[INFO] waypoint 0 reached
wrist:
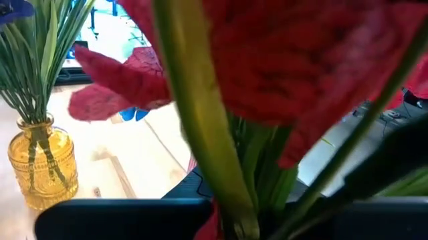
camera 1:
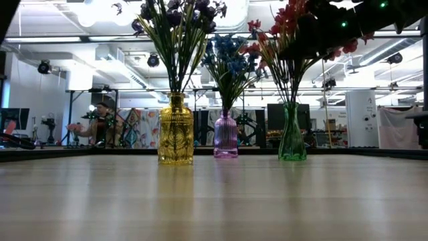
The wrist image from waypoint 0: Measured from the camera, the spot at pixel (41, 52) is 18.5 cm away.
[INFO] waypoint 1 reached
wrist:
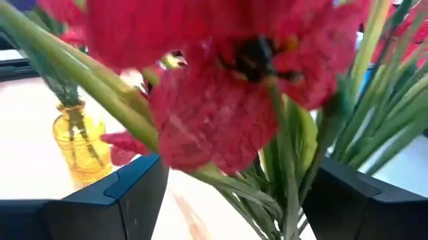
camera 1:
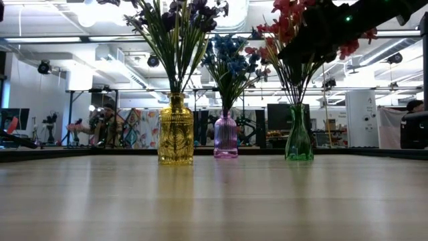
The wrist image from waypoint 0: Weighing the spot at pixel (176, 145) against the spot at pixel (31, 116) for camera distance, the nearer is the spot at pixel (31, 116).
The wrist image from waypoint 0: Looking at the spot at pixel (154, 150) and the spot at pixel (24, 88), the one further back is the spot at pixel (154, 150).
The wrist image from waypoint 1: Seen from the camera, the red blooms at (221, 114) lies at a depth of 6.4 cm.
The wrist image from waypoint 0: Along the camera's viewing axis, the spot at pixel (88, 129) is 43.8 cm out.
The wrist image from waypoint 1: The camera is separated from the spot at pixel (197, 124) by 6.5 cm.
